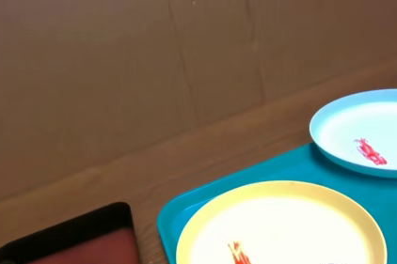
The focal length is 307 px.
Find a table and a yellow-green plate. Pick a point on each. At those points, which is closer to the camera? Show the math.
Table: at (150, 169), depth ≈ 54.0 cm
Yellow-green plate: at (281, 248), depth ≈ 30.0 cm
Compare the depths: 30.0 < 54.0
Closer to the camera: yellow-green plate
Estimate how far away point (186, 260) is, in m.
0.312
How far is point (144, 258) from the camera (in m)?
0.352
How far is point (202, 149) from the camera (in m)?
0.545
